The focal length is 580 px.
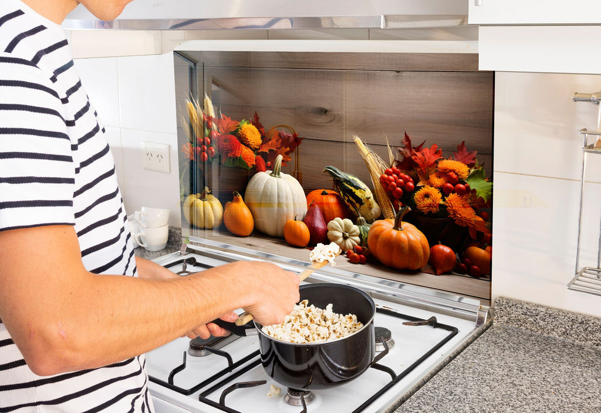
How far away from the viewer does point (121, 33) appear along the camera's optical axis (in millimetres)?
1503

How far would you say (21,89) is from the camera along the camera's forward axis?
1.51 ft

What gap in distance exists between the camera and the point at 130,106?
1682 mm

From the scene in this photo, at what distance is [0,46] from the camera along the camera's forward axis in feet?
1.54

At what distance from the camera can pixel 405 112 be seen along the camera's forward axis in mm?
1188

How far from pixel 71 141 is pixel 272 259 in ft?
3.06

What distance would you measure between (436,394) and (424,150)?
0.49 meters

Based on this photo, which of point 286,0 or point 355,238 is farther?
point 355,238

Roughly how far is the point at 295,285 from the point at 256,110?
0.79 m

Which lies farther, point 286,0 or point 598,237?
point 598,237

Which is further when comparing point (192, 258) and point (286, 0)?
point (192, 258)

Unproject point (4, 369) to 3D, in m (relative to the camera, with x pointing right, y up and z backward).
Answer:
(-0.30, -0.17, -0.59)

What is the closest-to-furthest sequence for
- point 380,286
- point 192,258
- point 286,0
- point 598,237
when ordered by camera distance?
point 286,0, point 598,237, point 380,286, point 192,258

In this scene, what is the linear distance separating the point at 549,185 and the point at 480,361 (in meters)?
0.35

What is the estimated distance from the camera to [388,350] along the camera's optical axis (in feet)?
3.52

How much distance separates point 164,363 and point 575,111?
0.88m

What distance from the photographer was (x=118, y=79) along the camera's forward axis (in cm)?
168

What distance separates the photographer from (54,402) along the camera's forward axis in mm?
607

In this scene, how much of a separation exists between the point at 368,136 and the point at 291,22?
17.5 inches

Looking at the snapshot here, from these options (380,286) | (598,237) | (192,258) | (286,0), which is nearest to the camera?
(286,0)

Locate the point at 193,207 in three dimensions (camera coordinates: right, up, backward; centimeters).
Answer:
(-29, 0, -158)

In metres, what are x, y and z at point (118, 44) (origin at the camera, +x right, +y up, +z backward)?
(-0.47, 0.42, -1.49)

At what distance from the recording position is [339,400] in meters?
0.95
